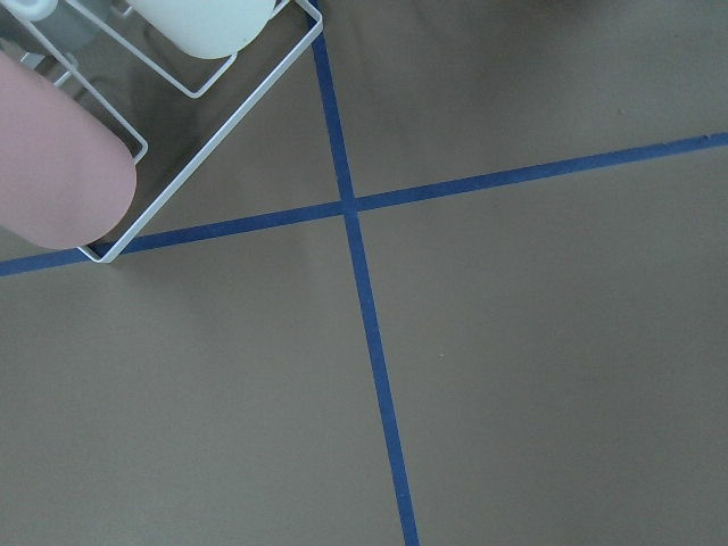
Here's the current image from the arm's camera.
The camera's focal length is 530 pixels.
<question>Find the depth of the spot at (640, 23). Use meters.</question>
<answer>About 0.385 meters.</answer>
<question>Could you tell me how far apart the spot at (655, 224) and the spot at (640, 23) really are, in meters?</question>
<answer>roughly 0.148 meters</answer>
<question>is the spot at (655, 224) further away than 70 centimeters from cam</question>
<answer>No.</answer>
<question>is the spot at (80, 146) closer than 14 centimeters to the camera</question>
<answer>No.</answer>
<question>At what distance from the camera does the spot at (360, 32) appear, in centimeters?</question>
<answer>It's 37.8 centimeters away.</answer>
